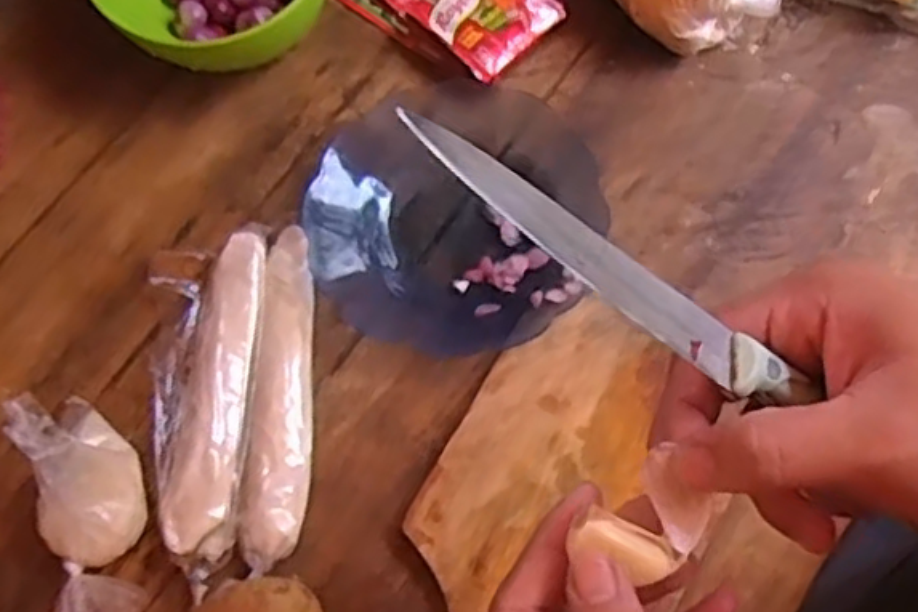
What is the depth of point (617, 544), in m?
0.276
